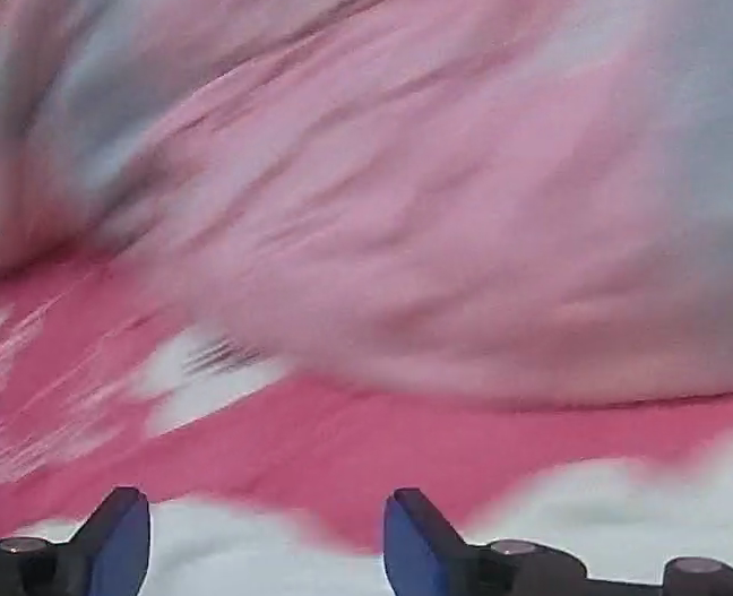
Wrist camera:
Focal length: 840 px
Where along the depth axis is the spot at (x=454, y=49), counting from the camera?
55.6cm
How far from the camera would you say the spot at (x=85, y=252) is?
101.1cm
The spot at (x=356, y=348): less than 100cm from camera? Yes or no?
yes
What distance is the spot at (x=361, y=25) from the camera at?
63.9cm
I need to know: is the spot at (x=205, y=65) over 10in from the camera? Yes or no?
yes
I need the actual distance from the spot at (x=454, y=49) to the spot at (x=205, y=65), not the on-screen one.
25.4cm
